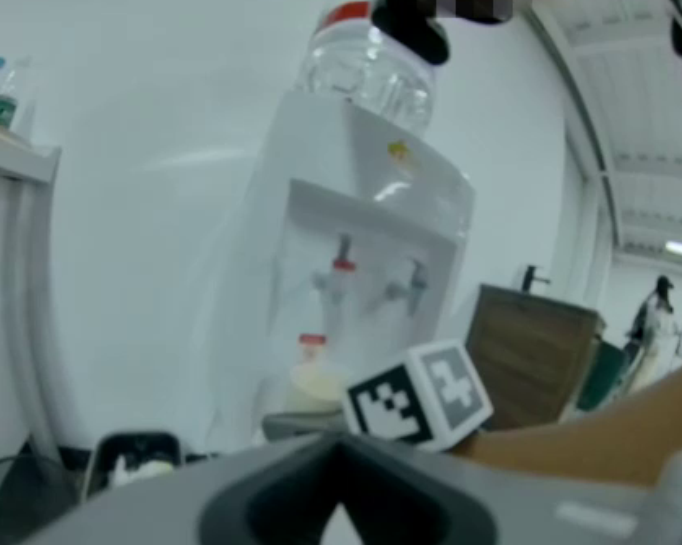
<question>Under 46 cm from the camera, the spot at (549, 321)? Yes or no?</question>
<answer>no</answer>
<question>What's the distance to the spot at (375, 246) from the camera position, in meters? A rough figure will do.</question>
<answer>Estimated at 0.31 m.</answer>
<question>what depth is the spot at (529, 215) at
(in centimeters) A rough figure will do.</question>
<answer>Depth: 119 cm.</answer>
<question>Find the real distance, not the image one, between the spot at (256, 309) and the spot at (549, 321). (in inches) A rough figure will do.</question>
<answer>It comes to 40 in.</answer>
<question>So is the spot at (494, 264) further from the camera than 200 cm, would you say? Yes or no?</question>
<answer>no</answer>
